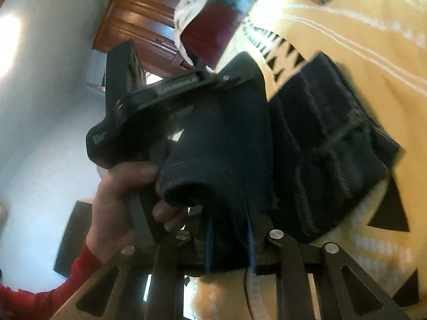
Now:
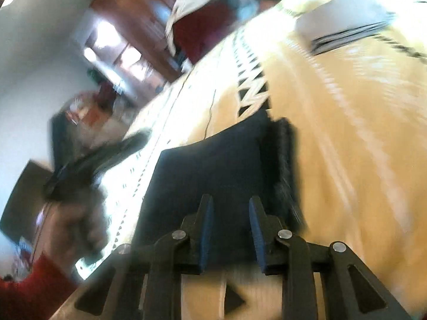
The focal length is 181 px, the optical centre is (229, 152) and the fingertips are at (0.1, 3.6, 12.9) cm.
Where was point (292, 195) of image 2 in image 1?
[368, 117]
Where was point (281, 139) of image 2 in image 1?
[331, 71]
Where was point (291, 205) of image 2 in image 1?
[372, 126]
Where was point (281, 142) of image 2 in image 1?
[333, 73]
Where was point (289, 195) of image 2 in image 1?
[365, 117]
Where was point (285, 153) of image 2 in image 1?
[341, 80]
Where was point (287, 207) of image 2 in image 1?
[369, 129]
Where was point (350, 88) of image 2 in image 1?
[371, 9]
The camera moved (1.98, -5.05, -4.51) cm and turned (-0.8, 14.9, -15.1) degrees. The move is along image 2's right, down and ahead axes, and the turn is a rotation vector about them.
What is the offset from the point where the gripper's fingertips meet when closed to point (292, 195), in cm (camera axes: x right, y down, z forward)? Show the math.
Same point in image 1: (368, 117)
Lens distortion: large, but it mostly cancels out here
With the camera's turn undone = (368, 117) rotated by (0.8, -14.9, 15.1) degrees = (309, 146)
Shift in y = 146 - 195 = -49 px
Pixels from centre = 146 - 152 = -6 px
Depth = (focal length × move down - pixels from centre × move ahead) / shift = (181 × (-5.05) - (-6) × (-4.51)) / (-49) = (-914.05 - 27.06) / (-49) = -941.11 / (-49) = 19.2 cm
Right of the camera ≈ 7.2 cm
Down from the camera ≈ 4.9 cm
Offset = (right, down, depth) - fingertips = (7.2, 4.9, 19.2) - (0.1, 3.6, 12.9) = (7.1, 1.3, 6.3) cm
Between the fingers? no
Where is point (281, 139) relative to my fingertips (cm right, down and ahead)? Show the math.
Same point in image 1: (331, 71)
Lens distortion: too large to triangulate
Depth ≈ 23.8 cm
Right of the camera ≈ 7.0 cm
Down from the camera ≈ -1.7 cm
Offset = (right, down, depth) - fingertips = (7.0, -1.7, 23.8) - (0.1, 3.6, 12.9) = (6.9, -5.3, 10.9) cm
Between the fingers? no
